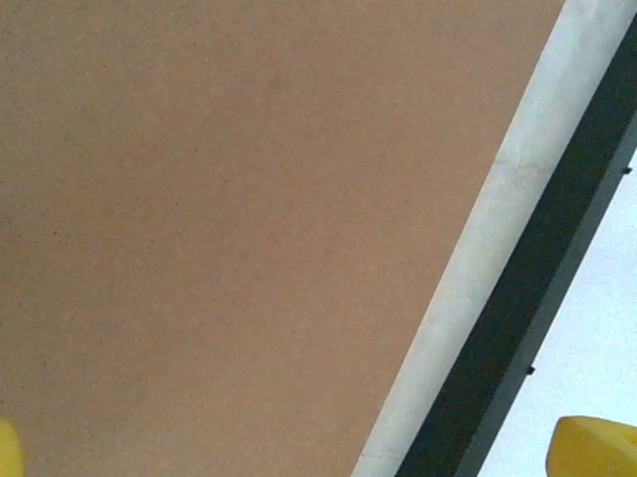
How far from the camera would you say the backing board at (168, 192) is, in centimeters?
It's roughly 15.5 cm from the lens.

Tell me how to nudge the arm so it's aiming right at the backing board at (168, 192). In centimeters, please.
Needs 3.4 cm to the left and 1.9 cm up to point at the backing board at (168, 192).

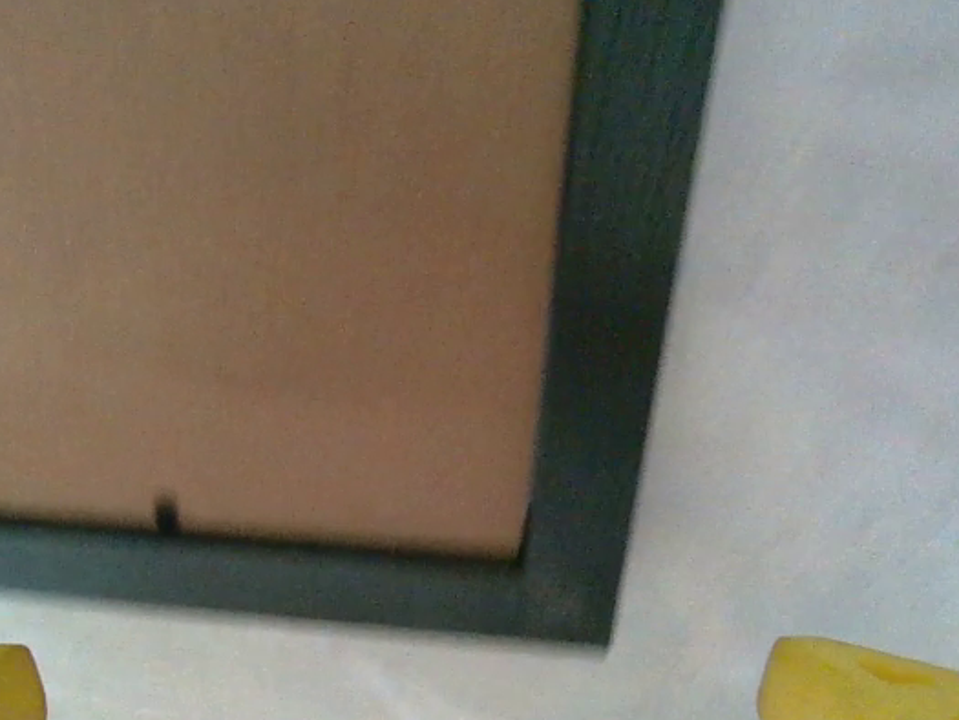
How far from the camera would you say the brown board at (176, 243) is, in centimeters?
It's roughly 13.9 cm from the lens.

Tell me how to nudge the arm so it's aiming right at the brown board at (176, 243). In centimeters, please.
Needs 4.2 cm to the left and 4.0 cm up to point at the brown board at (176, 243).

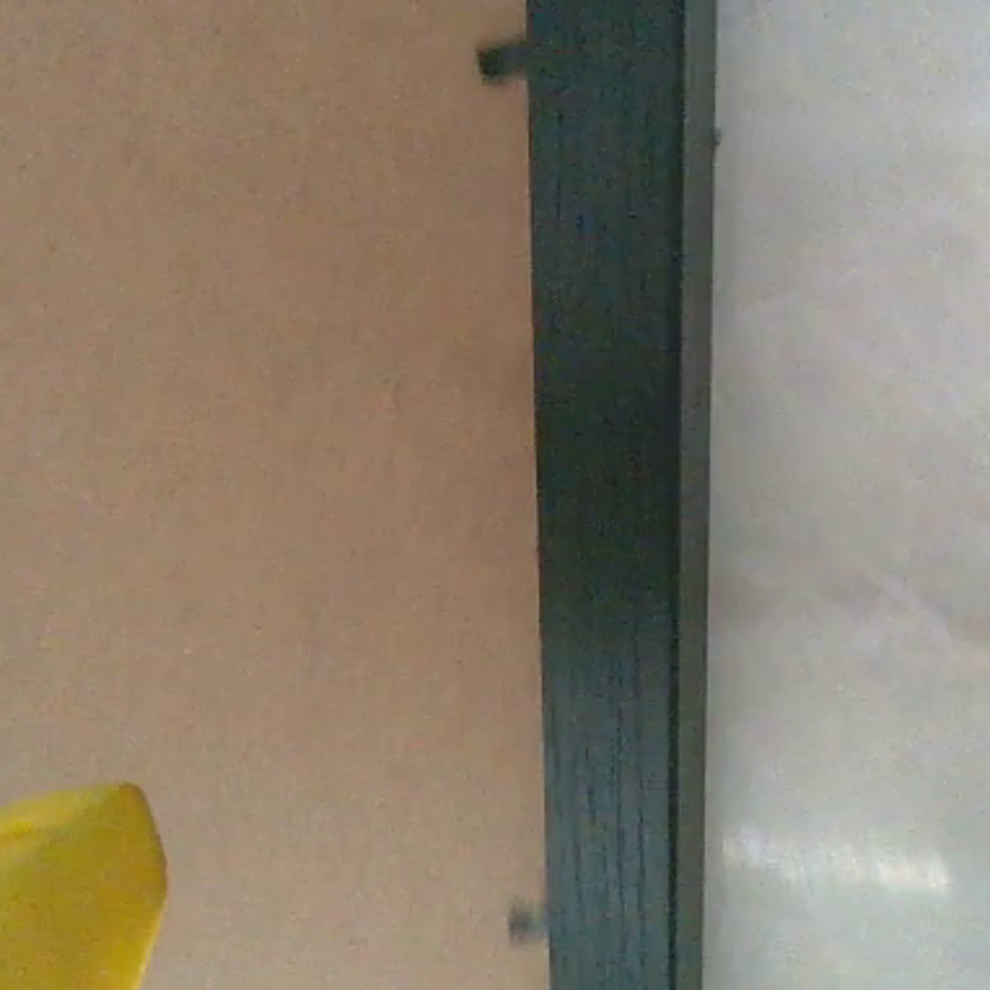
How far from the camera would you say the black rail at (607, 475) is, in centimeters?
It's roughly 13.4 cm from the lens.

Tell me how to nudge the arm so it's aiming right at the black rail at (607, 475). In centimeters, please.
Needs 0.7 cm to the left and 1.0 cm up to point at the black rail at (607, 475).

